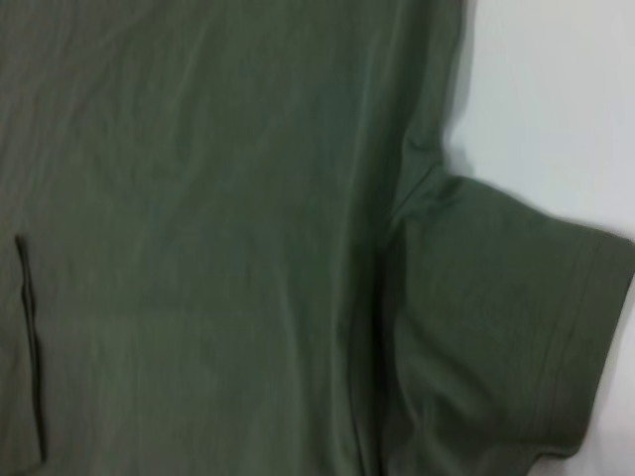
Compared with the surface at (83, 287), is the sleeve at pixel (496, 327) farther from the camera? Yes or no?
no
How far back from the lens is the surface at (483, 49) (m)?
~0.281 metres
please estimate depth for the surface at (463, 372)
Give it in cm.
~24.9 centimetres
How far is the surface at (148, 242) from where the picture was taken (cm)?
~39.2 centimetres
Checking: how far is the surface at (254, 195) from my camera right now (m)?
~0.344 metres
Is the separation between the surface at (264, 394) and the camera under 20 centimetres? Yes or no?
no
